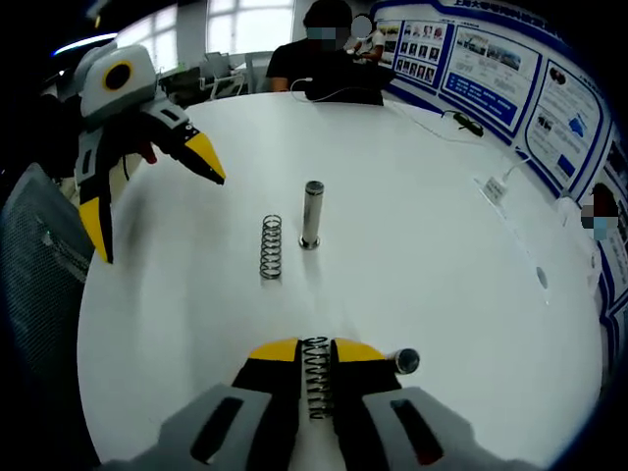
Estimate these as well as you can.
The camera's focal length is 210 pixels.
**Question:** Do you think the point at x=422, y=139 or the point at x=447, y=98 is closer to the camera?
**Answer:** The point at x=422, y=139

**Question:** What distance is there between the point at x=422, y=139 and the point at x=447, y=98?
**Answer:** ~247.1 centimeters

**Question:** Depth of the point at x=345, y=310 from the viewer?
**Answer:** ~13.6 centimeters

**Question:** Less than 8.1 centimeters between the lens and the point at x=362, y=286? Yes or no?
**Answer:** No

